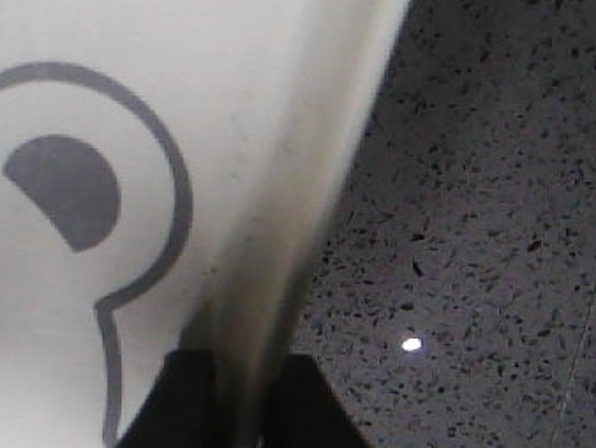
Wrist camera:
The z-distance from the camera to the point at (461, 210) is 24.4 cm.
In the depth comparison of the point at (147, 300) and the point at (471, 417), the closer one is the point at (147, 300).
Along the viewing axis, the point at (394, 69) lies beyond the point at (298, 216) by 11.6 cm.
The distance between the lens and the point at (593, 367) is 24.5 cm.
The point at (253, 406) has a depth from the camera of 11.9 cm.
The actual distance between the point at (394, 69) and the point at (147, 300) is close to 13.7 cm.
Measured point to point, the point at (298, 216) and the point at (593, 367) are 14.9 cm apart.
